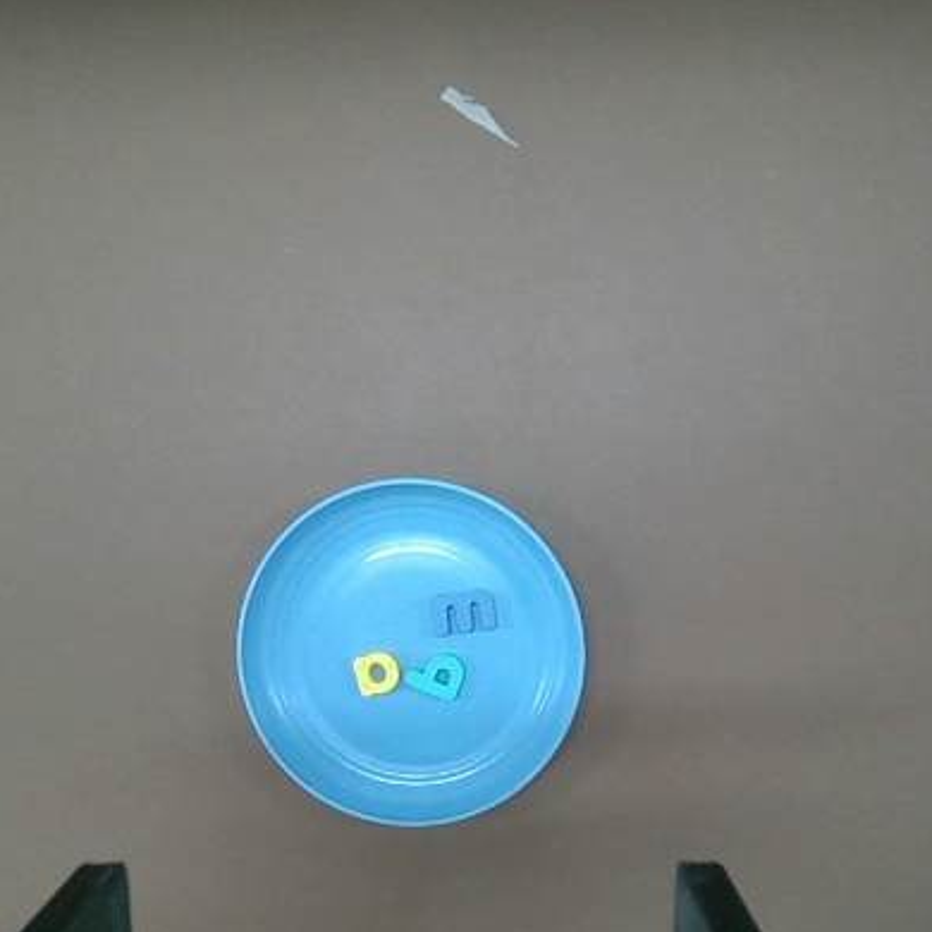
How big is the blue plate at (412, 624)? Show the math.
True size ≈ 19.7 cm
Opposite edges: (237, 653), (584, 653)
Size in the image = 584 − 237 = 347 px
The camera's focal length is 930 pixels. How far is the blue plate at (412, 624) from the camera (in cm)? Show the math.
Distance = focal length × true size / size in the image = 930 × 19.7 / 347 = 52.8 cm
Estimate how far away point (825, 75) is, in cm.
53.0
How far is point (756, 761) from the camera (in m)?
0.540
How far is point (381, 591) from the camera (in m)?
0.543
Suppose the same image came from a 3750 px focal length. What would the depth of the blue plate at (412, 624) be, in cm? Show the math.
Distance = focal length × true size / size in the image = 3750 × 19.7 / 347 = 212.9 cm
